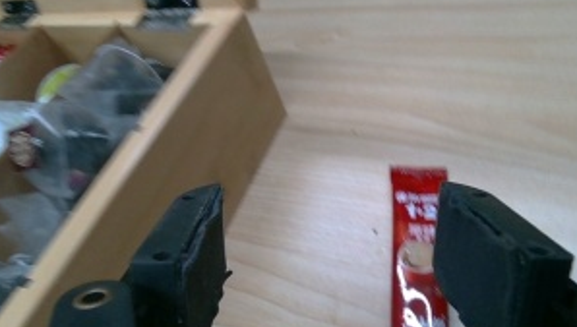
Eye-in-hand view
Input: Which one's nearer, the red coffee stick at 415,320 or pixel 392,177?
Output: The red coffee stick at 415,320.
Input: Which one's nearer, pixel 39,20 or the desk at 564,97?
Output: The desk at 564,97.
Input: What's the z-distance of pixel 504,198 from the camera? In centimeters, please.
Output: 18.8 cm.
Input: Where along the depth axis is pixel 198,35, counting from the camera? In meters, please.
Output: 0.218 m.
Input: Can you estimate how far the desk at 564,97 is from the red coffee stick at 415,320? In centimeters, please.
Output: 14.3 cm.
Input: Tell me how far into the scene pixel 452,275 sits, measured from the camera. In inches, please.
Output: 3.6 in.
